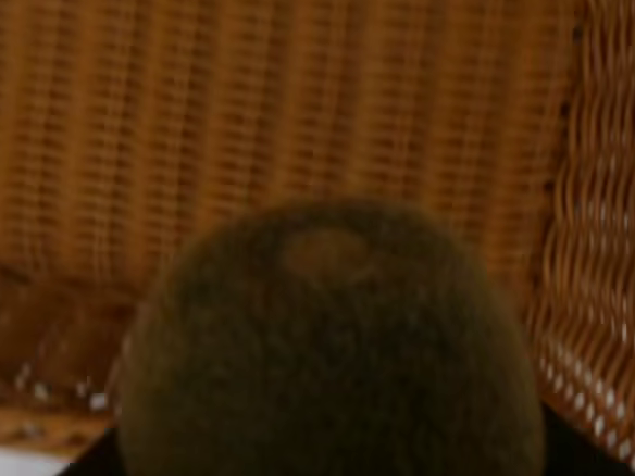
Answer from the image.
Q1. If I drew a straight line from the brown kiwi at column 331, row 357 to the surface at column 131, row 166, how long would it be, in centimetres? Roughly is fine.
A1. 19

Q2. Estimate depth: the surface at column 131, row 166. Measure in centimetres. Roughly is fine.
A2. 25

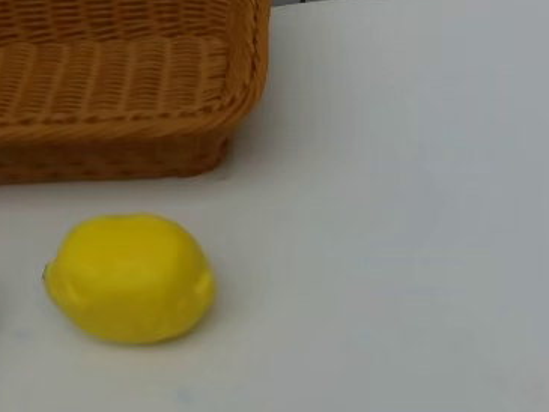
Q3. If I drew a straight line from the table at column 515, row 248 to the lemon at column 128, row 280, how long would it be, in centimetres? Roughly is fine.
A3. 21

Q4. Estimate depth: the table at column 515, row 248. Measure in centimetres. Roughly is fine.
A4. 49

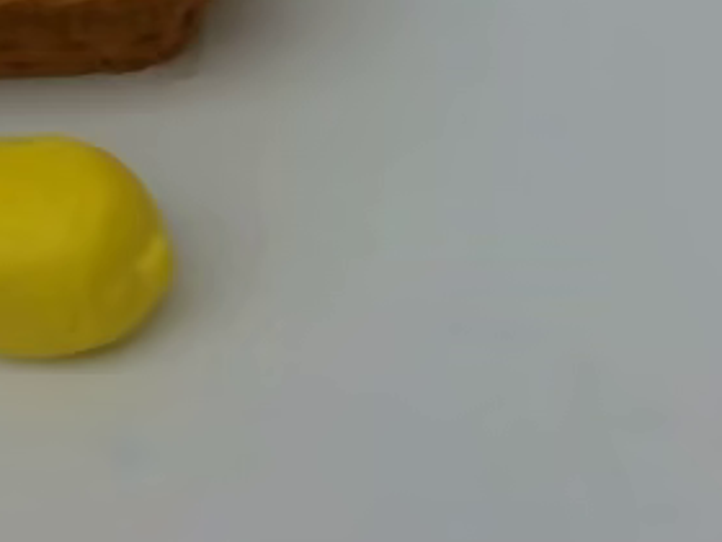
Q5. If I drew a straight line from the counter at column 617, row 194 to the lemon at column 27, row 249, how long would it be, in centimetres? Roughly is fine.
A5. 19

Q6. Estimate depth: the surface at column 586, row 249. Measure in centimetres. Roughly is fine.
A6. 49

